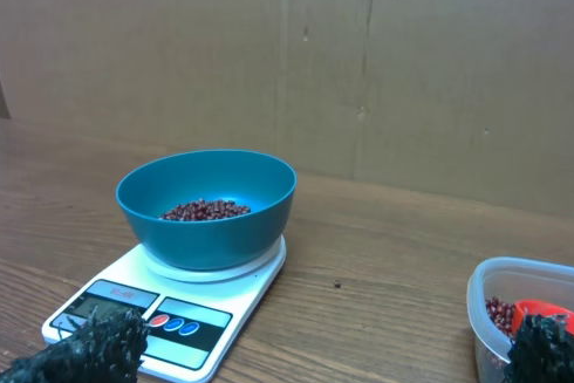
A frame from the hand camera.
the bright blue bowl @ (x=247, y=177) lateral position vs fingertips - Left 101 millimeters
lens-to-bright blue bowl @ (x=247, y=177) distance - 446 millimeters
forward reach from the jaw tips to the white scale @ (x=196, y=305) - 187 millimeters
sideways offset of the white scale @ (x=196, y=305) from fingertips - Left 119 millimeters
